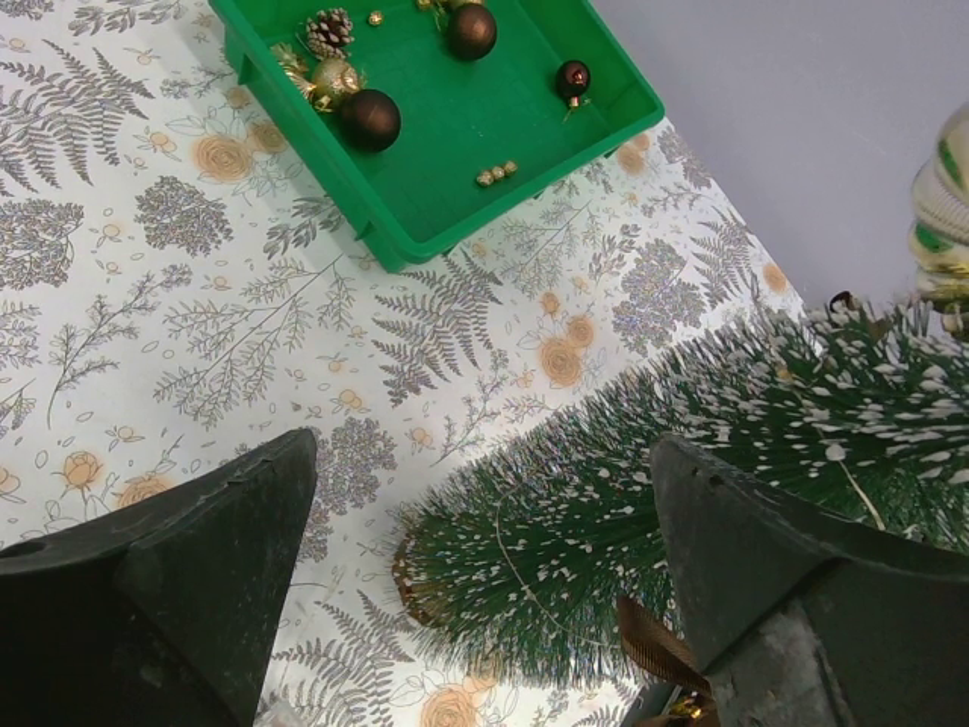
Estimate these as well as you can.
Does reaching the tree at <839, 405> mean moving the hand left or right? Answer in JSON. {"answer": "right"}
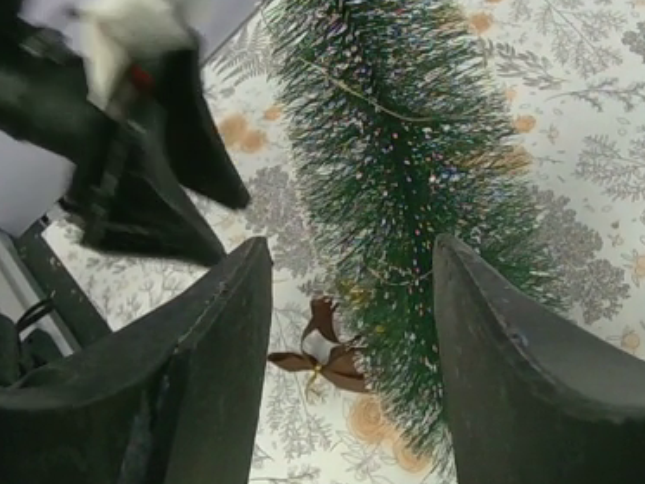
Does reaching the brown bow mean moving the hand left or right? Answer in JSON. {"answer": "left"}
